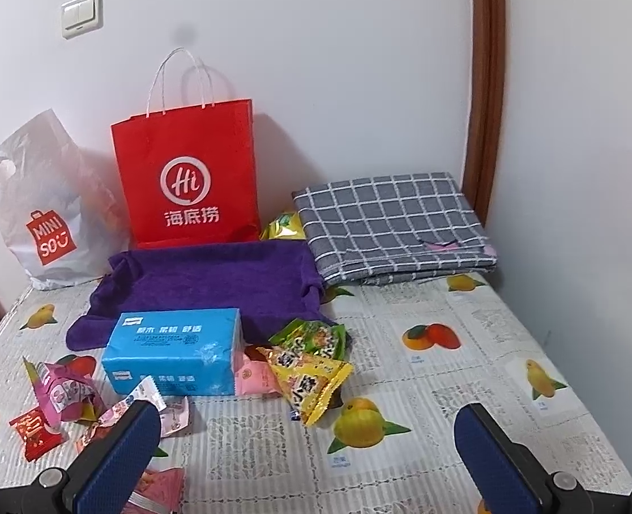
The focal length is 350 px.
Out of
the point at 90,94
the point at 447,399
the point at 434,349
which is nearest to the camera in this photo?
the point at 447,399

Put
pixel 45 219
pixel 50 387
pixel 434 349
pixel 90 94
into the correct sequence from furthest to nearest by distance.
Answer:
pixel 90 94 → pixel 45 219 → pixel 434 349 → pixel 50 387

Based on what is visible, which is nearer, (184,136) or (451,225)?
(184,136)

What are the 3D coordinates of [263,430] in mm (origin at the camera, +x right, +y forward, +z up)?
(-52, 315, -171)

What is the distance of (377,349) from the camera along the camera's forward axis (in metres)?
0.42

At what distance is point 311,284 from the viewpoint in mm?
474

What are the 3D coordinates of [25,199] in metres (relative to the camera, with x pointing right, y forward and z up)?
(-0.478, 0.429, 0.117)

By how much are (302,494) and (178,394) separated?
180mm

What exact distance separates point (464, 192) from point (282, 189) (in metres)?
0.41

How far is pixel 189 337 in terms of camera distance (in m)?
0.35

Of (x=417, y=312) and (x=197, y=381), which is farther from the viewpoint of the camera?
(x=417, y=312)

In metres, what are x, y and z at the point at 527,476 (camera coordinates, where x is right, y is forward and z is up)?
(0.052, 0.060, -0.051)

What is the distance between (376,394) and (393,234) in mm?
323

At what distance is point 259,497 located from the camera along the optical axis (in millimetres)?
247

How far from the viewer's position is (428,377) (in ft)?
1.23

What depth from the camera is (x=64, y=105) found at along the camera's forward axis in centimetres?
51.4

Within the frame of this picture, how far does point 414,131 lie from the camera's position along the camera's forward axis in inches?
26.61

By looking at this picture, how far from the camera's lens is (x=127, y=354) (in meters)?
0.32

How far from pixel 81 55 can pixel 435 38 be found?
0.69 m

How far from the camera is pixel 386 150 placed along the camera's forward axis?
687 millimetres

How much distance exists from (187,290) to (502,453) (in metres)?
0.51

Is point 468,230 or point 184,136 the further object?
point 468,230

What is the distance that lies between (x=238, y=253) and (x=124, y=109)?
14.45 inches
